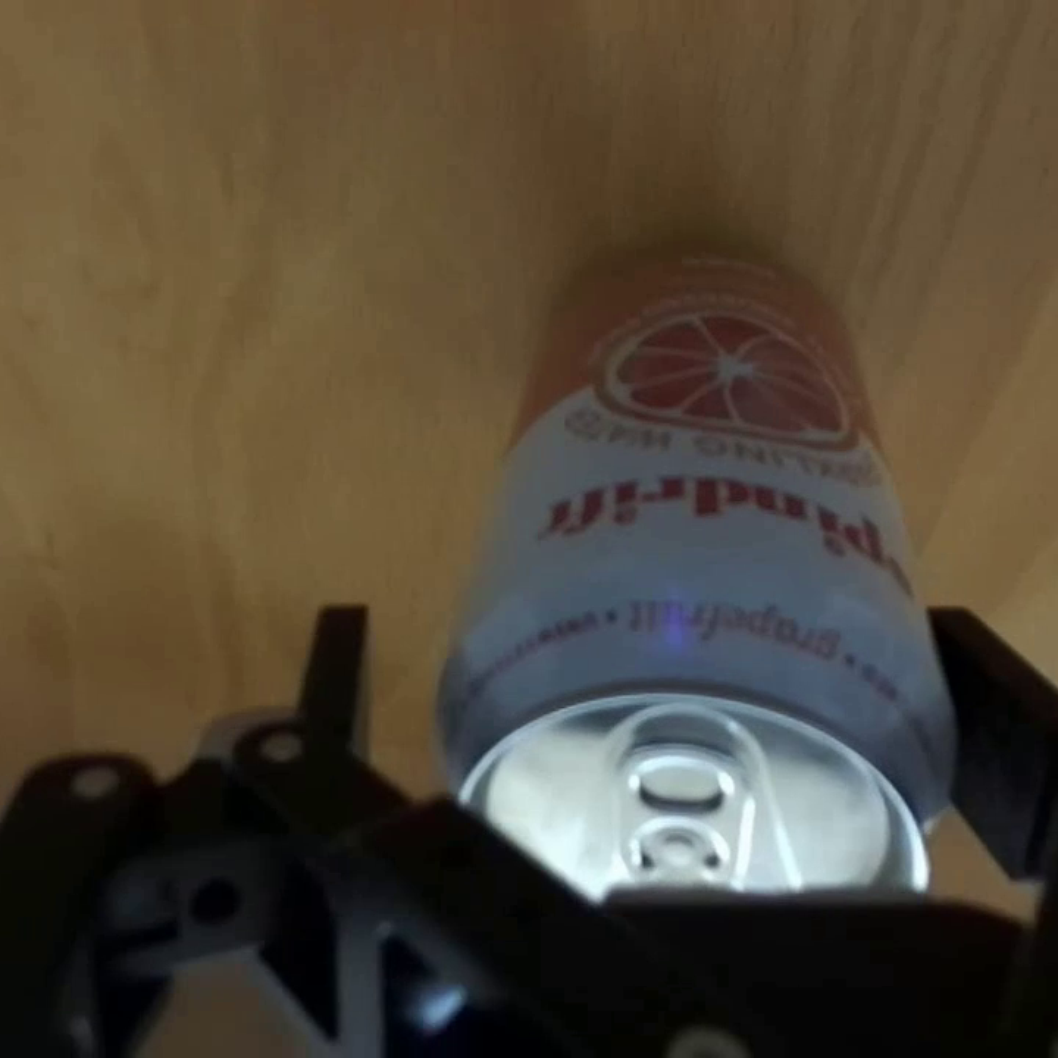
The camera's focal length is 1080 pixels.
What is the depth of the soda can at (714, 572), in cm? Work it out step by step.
Physical size ≈ 5.6 cm
Opposite edges: (475, 575), (906, 571)
Size in pixels = √((906 − 475)² + (575 − 571)²) = 431 px
Distance from the camera = focal length × physical size ÷ size in pixels = 1080 × 5.6 ÷ 431 = 14.0 cm
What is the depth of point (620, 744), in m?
0.131
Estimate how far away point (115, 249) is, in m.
0.230
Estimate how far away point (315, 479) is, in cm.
25.9
